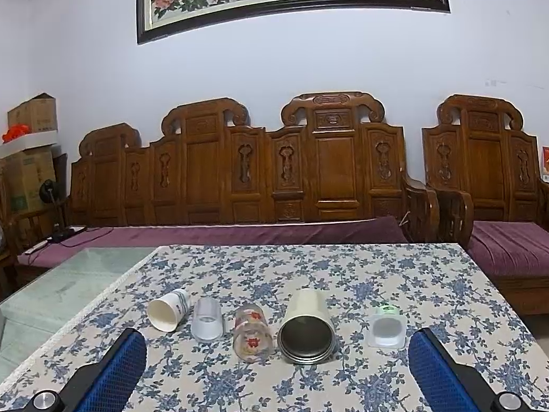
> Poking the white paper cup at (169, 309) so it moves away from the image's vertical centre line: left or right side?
right
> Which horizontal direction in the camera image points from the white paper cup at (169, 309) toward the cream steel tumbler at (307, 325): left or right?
right
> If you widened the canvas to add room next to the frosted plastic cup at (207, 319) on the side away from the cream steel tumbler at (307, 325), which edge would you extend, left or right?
left
